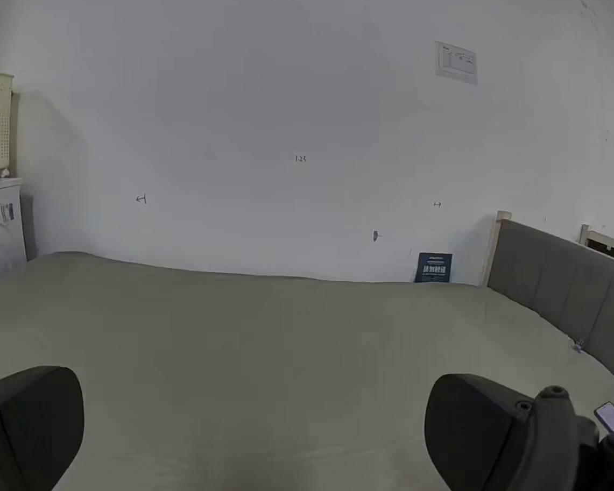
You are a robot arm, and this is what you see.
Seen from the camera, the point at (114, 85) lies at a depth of 38.3 inches.
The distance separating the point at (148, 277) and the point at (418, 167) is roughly 45.5 inches.
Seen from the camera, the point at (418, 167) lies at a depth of 47.6 inches.
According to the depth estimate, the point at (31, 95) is 35.8 inches from the camera.
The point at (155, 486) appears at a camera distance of 12.2 inches.
